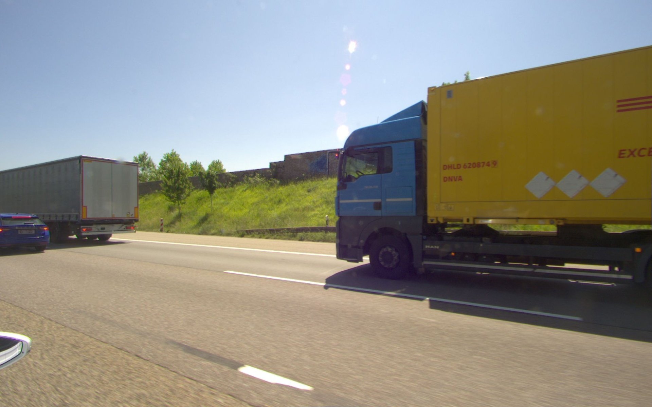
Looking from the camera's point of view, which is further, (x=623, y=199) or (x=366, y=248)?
(x=366, y=248)

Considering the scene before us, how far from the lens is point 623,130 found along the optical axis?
17.4ft

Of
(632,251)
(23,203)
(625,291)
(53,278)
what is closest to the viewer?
(632,251)

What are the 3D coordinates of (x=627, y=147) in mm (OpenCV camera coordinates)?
(4780, -955, 5290)

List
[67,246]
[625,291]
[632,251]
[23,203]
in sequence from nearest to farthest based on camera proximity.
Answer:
1. [632,251]
2. [625,291]
3. [67,246]
4. [23,203]

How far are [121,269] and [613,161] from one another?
35.4 ft

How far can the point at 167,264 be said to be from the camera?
9.72 m

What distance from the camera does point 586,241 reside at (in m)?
6.15

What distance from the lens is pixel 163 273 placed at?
8.18 m

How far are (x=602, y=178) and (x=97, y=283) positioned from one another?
32.0ft

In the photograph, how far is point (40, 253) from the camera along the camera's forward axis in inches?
501

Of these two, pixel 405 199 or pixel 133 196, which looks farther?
pixel 133 196

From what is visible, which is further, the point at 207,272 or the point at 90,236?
the point at 90,236

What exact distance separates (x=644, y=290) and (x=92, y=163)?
19336mm

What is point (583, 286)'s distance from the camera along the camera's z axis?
6.84 m

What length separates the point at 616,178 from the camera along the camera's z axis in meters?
5.36

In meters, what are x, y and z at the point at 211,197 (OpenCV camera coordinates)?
(-10.38, -1.08, 30.13)

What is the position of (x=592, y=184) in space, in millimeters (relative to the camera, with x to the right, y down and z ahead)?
(4379, -395, 5494)

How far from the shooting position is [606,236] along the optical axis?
6074 millimetres

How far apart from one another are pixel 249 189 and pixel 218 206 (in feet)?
10.7

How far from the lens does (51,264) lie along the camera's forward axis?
969 centimetres

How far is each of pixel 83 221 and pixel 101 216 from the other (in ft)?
2.46

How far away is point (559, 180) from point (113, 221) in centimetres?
1755
